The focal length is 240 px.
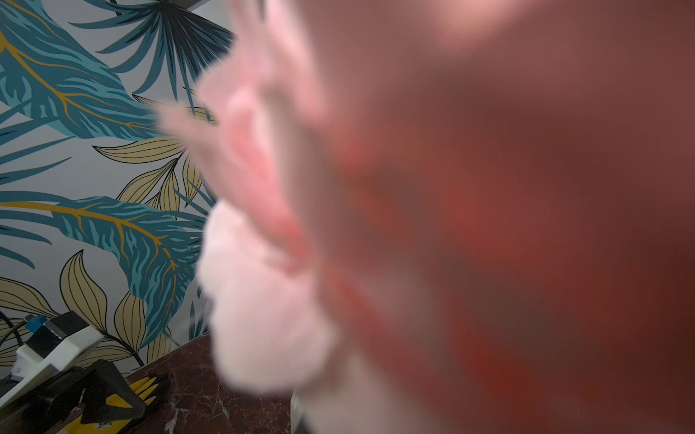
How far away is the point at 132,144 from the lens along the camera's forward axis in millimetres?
643

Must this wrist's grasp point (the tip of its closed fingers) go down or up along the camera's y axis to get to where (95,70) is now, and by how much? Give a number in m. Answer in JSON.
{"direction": "up", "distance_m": 0.361}

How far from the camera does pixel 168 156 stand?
2.347 feet

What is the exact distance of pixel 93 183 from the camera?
0.595m

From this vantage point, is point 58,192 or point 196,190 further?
point 196,190

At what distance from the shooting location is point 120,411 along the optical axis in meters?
0.317

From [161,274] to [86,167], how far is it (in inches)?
13.01

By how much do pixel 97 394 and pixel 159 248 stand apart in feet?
1.629

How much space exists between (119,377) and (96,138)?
1.774ft

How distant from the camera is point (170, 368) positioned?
697 millimetres

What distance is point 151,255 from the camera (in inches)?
28.45

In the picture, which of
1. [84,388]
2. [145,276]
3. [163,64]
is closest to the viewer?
[84,388]

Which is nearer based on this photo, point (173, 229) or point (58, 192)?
point (58, 192)

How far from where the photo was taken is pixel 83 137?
1.863ft

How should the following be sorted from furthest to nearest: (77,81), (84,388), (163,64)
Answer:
(163,64), (77,81), (84,388)

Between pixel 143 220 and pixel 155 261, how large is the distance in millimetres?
122

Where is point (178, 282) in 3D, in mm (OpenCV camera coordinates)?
(-534, 210, 800)

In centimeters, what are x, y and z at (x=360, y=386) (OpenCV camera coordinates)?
(0.5, 4.6, 7.0)

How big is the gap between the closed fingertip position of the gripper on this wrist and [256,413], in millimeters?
668

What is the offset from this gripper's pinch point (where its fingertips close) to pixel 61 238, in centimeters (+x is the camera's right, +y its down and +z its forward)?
(-65.4, 0.3, 47.3)

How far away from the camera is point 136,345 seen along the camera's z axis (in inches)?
28.81

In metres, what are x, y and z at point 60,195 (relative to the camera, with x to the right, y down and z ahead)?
(-0.641, -0.039, 0.555)

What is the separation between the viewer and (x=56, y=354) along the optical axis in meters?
0.246

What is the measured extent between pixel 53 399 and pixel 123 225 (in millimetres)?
501

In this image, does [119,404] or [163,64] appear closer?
[119,404]

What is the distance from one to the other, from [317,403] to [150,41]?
0.886 m
